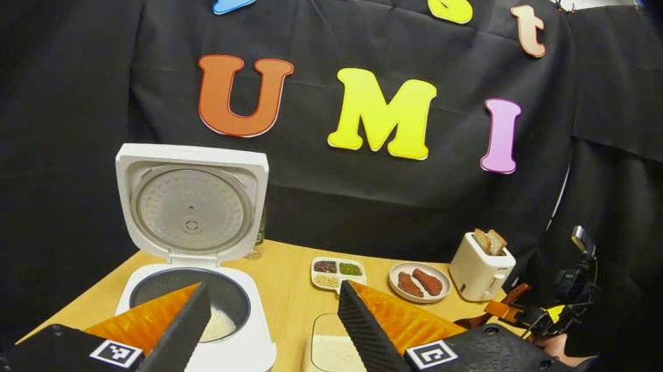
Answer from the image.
### Give the depth of the point at (128, 219) relative to the camera. Round it.
~14 inches

### Distance from camera to the point at (120, 272): does it exceed 8.5 inches? Yes or no?
yes

### Compare the point at (417, 248) with the point at (161, 83): which one is closer to the camera?
the point at (161, 83)

### Depth to the point at (226, 367), please. Round it.
~10 inches

### the depth at the point at (84, 111)? Round it.
~21 inches

### distance the point at (84, 111) and the point at (161, 83)
Round it.
~11 inches

### please estimate depth for the point at (146, 316)
Round it.
~3 inches

